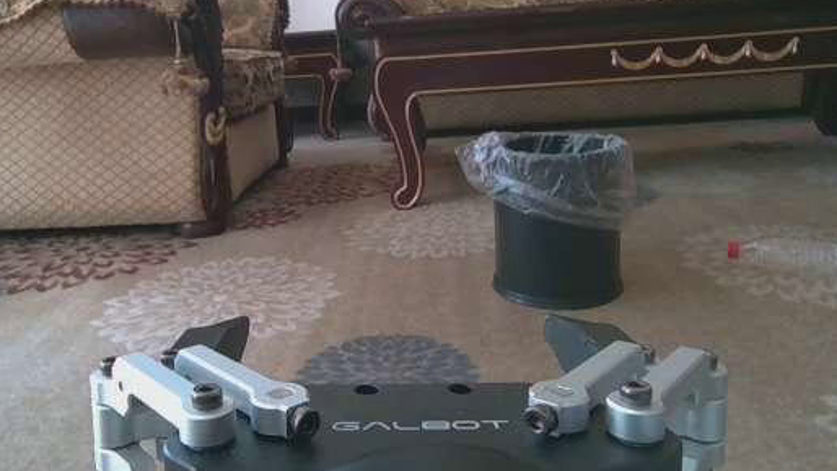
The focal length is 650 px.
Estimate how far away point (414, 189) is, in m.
1.756
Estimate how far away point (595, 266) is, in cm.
106.7
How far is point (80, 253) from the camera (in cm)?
156.5
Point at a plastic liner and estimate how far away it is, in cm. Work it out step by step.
Pixel: (575, 180)
Edge pixels: (469, 179), (633, 182)
Apparent size = √((633 - 469)² + (182 - 179)²) = 164 px
Real size ≈ 26.9 cm
Depth = focal length × real size / apparent size = 650 × 26.9 / 164 = 106.6 cm
